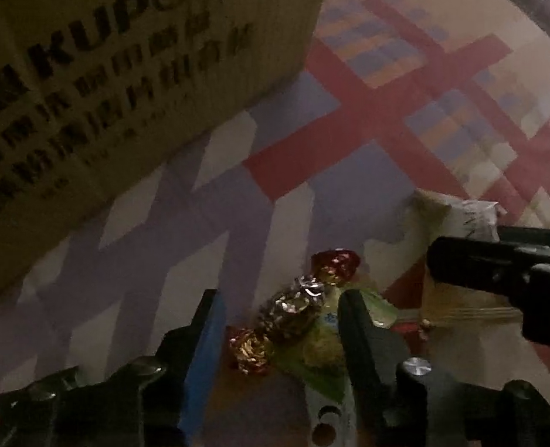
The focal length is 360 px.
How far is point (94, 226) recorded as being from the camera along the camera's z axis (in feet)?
0.497

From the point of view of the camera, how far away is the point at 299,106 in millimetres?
187

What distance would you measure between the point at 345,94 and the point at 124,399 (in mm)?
184

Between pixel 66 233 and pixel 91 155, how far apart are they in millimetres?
47

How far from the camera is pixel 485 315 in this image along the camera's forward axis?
0.133 metres

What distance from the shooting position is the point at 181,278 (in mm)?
148

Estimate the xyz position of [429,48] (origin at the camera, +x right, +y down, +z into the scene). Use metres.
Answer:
(0.111, -0.125, 0.221)

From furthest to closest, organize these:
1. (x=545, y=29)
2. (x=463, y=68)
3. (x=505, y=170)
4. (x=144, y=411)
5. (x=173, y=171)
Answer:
(x=545, y=29)
(x=463, y=68)
(x=505, y=170)
(x=173, y=171)
(x=144, y=411)

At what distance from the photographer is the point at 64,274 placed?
14.2 centimetres

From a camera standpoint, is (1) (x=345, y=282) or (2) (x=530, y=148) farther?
(2) (x=530, y=148)

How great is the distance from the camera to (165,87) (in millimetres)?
121

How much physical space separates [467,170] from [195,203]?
0.491 ft

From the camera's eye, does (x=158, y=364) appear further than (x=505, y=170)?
No

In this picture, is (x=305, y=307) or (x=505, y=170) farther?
(x=505, y=170)

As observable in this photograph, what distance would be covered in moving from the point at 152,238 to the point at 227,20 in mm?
96

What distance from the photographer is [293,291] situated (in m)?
0.134

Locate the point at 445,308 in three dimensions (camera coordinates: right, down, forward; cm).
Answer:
(7.1, 3.6, 13.5)

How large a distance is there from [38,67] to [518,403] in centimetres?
14.2

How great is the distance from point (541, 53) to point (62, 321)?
1.397ft

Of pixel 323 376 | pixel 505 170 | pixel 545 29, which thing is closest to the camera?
pixel 323 376

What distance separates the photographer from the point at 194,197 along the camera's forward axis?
0.162 meters

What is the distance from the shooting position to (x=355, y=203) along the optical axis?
0.555ft

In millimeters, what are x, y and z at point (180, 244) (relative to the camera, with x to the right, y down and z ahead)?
(-41, 9, 153)
